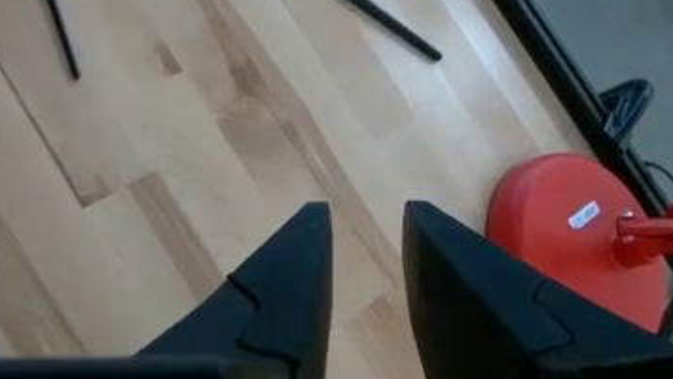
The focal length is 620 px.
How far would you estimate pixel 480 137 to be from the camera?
1.466ft

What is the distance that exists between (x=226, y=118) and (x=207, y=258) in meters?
0.08

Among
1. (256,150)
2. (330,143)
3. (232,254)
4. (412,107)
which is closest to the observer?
(232,254)

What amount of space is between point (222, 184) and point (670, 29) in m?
2.36

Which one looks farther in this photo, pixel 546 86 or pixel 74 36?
pixel 546 86

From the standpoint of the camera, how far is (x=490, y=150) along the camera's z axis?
17.60 inches

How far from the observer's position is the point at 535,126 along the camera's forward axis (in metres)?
0.48

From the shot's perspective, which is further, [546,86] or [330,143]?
[546,86]

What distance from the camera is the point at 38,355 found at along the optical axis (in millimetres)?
281

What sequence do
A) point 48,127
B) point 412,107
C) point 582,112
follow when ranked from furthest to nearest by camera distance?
1. point 582,112
2. point 412,107
3. point 48,127

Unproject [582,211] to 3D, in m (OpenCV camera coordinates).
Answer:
(0.171, 0.014, 0.436)

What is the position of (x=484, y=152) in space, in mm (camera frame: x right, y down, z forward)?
(106, -27, 445)

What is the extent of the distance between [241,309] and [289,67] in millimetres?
331

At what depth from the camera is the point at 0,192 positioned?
29.0cm

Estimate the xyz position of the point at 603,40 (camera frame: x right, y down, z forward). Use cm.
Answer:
(88.7, -49.5, 202.6)

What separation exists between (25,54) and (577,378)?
0.33m

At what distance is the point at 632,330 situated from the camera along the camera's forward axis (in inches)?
2.65

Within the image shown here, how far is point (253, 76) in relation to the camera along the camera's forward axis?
373 mm

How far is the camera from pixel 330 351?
0.35m

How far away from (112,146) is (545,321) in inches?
11.49

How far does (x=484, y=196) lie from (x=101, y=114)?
256 millimetres

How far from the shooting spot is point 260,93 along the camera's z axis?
14.63 inches

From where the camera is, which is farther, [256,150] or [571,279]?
[571,279]
